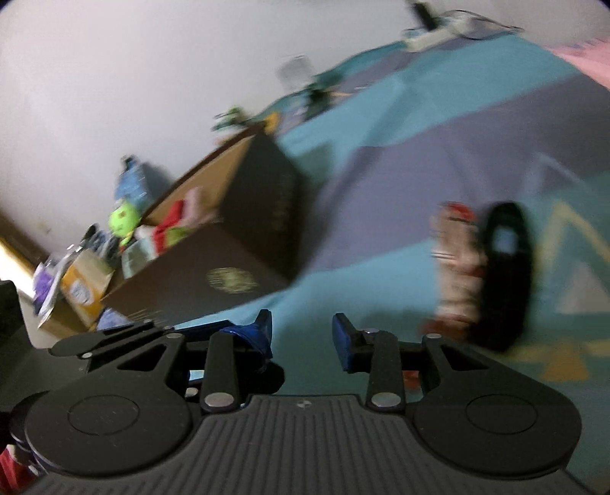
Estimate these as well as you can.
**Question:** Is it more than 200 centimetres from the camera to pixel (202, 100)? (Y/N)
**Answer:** N

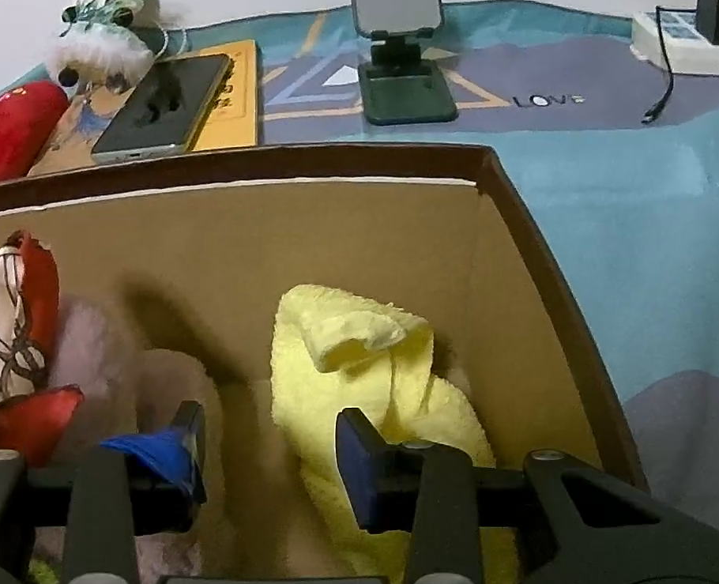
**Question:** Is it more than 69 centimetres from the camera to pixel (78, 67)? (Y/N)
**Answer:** N

